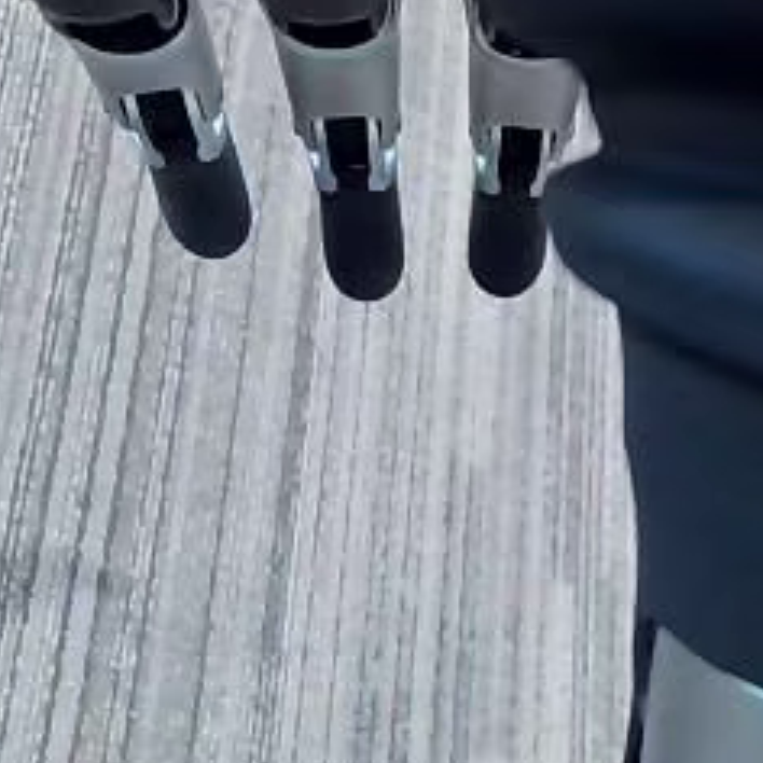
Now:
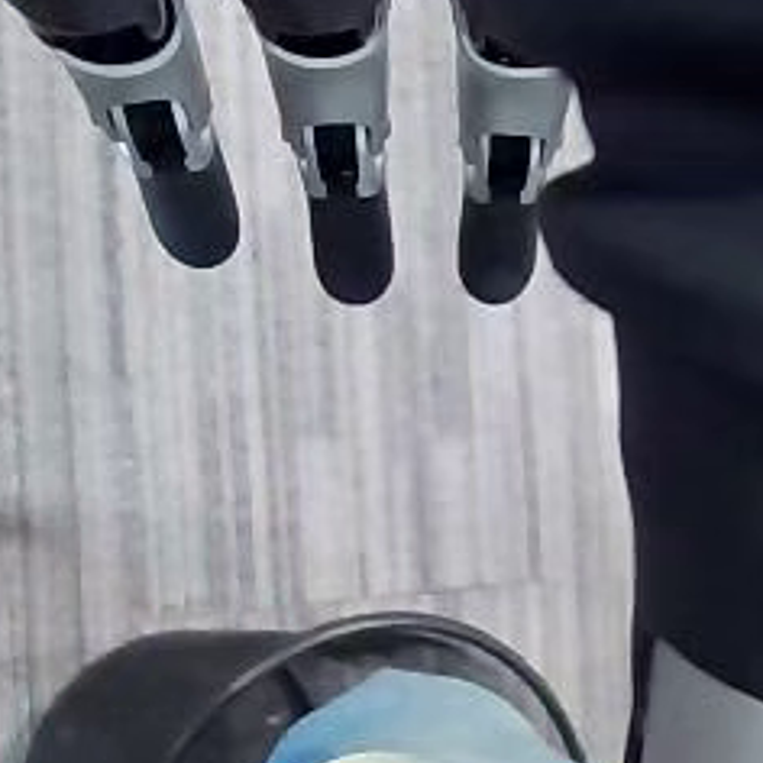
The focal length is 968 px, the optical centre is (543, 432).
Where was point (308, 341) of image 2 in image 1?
[517, 631]
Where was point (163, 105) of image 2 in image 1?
on the gripper
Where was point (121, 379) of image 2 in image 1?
[281, 669]
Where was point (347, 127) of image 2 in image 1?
on the gripper
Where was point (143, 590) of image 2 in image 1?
out of view
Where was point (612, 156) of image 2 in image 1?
on the gripper
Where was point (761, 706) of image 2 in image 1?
on the gripper
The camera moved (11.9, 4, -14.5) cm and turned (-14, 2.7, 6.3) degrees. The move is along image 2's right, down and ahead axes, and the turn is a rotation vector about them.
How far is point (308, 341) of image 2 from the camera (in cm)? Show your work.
Same point in image 1: (517, 631)
Lens distortion: small
Without the rotation = (517, 631) rotated by (14, -2.7, -6.3) degrees = (481, 396)
Shift in x = 481 − 308 = 173 px
Pixels from centre = 481 − 543 = -62 px
Depth = (focal length × move right − pixels from centre × move ahead) ÷ shift = (968 × 11.9 − (-62) × (-14.5)) ÷ 173 = (11519.2 − 899) ÷ 173 = 10620.2 ÷ 173 = 61.4 cm
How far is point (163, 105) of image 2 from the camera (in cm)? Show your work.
Same point in image 1: it moves with the camera, so can't triangulate
Estimated depth ≈ 14.2 cm
